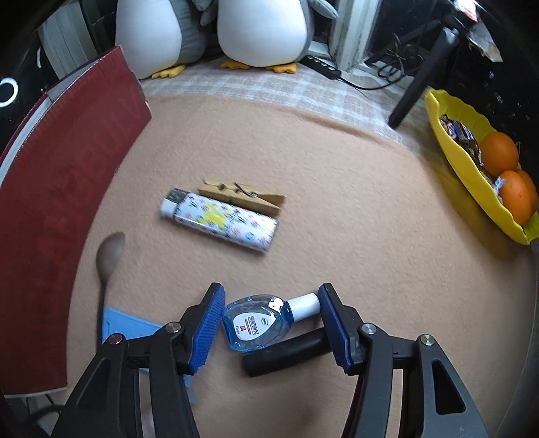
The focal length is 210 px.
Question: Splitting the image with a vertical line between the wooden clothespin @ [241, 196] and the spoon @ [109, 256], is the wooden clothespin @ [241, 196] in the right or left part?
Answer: right

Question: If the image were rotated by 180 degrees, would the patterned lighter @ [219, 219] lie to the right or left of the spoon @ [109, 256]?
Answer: left

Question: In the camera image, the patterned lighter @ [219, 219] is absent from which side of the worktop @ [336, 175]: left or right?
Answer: right

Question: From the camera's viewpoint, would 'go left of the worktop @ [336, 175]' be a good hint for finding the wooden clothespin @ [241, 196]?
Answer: yes

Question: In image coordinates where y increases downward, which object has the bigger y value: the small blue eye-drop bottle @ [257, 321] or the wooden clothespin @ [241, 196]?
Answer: the small blue eye-drop bottle

